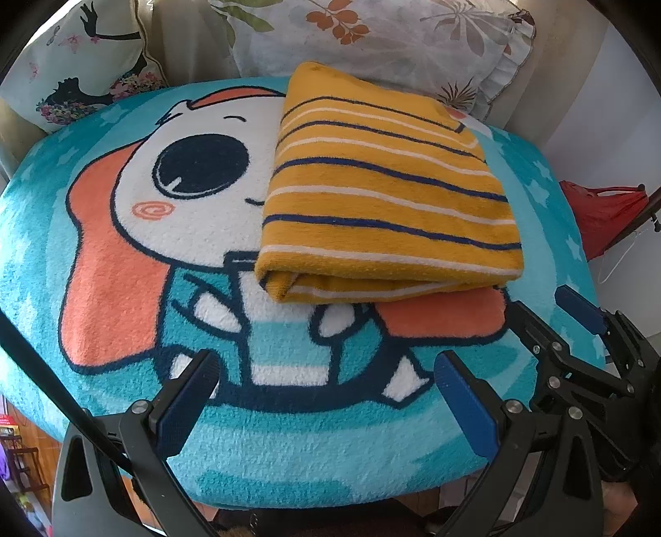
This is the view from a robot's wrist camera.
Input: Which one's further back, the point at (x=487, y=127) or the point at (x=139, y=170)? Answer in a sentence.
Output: Comparing the point at (x=487, y=127) with the point at (x=139, y=170), the object at greater depth is the point at (x=487, y=127).
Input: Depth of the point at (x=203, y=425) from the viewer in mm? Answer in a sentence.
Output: The estimated depth of the point at (x=203, y=425) from the camera is 137 millimeters.
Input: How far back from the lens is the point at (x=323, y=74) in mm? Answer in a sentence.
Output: The point at (x=323, y=74) has a depth from the camera of 219 millimeters.
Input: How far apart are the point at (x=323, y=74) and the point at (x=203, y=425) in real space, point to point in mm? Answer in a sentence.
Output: Measured point to point, the point at (x=323, y=74) and the point at (x=203, y=425) are 349 millimeters apart.
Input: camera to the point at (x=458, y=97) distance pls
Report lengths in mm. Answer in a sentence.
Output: Looking through the camera, the point at (x=458, y=97) is about 317 millimeters away.
